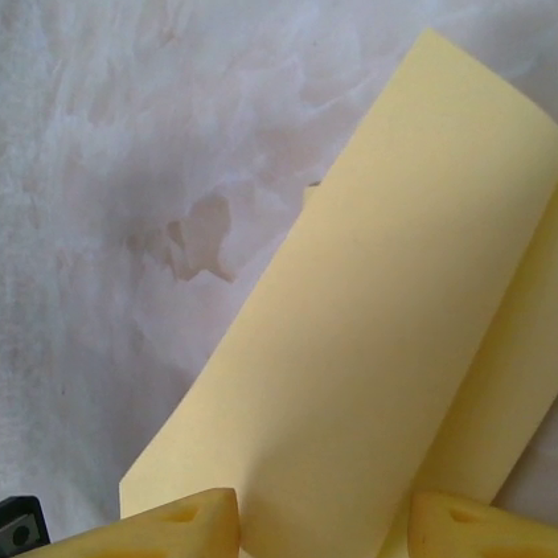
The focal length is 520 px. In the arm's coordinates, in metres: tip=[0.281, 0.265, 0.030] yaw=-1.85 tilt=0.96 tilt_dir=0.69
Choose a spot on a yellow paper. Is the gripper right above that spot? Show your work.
Yellow paper: at (314, 411)
Going straight down, the gripper lands at: (325, 515)
Offset right in the image ~ 0.001 m
Offset up in the image ~ 0.019 m
Image right, in the arm's axes = (cos(yaw), sin(yaw)) = (cos(-1.85), sin(-1.85)) = (-0.276, -0.961)
Image up, in the arm's axes = (-sin(yaw), cos(yaw)) = (0.961, -0.276)
Move = offset right * image right + offset up * image up = 0.001 * (-0.276, -0.961) + 0.019 * (0.961, -0.276) = (0.018, -0.006) m
New position = tip + move = (0.281, 0.265) + (0.018, -0.006) = (0.299, 0.259) m
Distance to move = sqrt(0.018**2 + (-0.006)**2) = 0.019 m
Lined up (within 0.02 m)? 0.019 < 0.02, so yes
